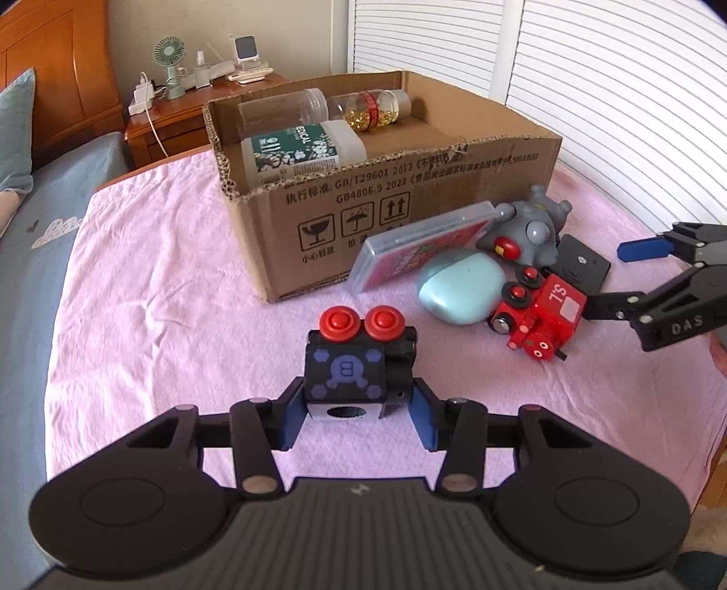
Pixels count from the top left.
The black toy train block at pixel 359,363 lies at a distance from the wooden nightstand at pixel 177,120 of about 85 cm.
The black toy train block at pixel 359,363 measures 5 cm across.
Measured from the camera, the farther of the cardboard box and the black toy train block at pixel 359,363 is the cardboard box.
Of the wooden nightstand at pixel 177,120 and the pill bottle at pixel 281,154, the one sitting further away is the wooden nightstand.
